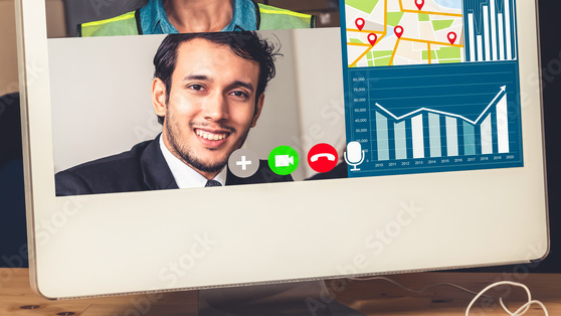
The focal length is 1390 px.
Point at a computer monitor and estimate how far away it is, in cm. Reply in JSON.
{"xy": [292, 82], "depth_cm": 125.2}
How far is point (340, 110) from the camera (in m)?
1.262
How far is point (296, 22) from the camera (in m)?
1.258
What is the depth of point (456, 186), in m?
1.288
